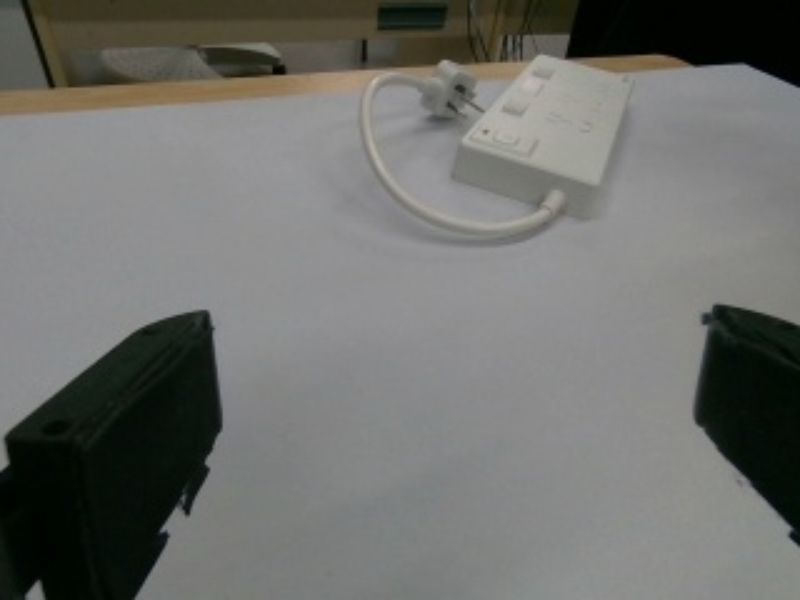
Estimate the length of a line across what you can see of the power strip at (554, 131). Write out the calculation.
Real span ≈ 8.5 cm
Endpoints: (488, 109), (611, 150)
Span in pixels = √((611 − 488)² + (150 − 109)²) = 130 px
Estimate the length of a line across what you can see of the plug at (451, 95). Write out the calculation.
Real span ≈ 3.6 cm
Endpoints: (451, 61), (451, 116)
Span in pixels = 116 − 61 = 55 px
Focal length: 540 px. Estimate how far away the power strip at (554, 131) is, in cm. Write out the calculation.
Distance = focal length × real span ÷ span in pixels = 540 × 8.5 ÷ 130 = 35.3 cm
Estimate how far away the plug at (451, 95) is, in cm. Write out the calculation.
Distance = focal length × real span ÷ span in pixels = 540 × 3.6 ÷ 55 = 35.3 cm
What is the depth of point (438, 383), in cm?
21.6
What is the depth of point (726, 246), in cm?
31.7
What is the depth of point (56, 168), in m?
0.300
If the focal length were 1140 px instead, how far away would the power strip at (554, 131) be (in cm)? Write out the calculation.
Distance = focal length × real span ÷ span in pixels = 1140 × 8.5 ÷ 130 = 74.5 cm
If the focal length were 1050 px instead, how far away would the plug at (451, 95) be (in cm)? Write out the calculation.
Distance = focal length × real span ÷ span in pixels = 1050 × 3.6 ÷ 55 = 68.7 cm
